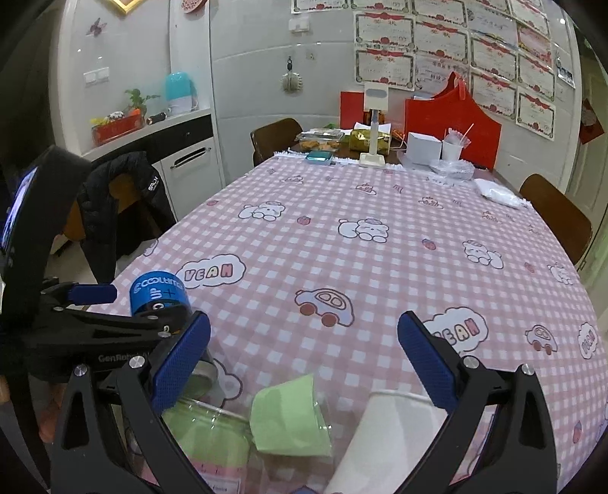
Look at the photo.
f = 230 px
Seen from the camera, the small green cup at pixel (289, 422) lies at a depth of 4.2 inches.
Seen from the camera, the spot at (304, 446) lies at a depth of 3.9 inches.
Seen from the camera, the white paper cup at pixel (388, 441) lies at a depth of 3.6 inches.
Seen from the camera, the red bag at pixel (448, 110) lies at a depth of 25.3 inches.
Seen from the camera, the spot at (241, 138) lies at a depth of 49.2 inches.
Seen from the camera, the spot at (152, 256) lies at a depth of 12.0 inches.
